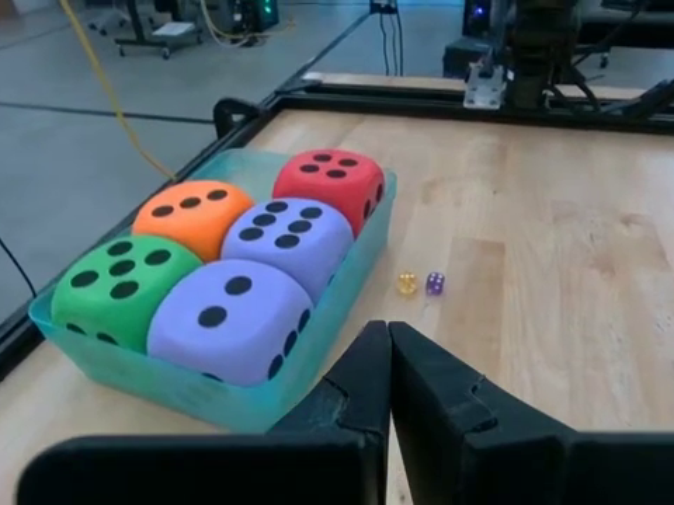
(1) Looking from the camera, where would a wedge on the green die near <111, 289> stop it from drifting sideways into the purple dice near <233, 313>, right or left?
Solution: right
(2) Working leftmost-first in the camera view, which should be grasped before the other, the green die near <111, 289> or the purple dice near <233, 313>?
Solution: the green die
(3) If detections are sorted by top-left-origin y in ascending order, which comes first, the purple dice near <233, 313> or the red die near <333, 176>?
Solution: the red die
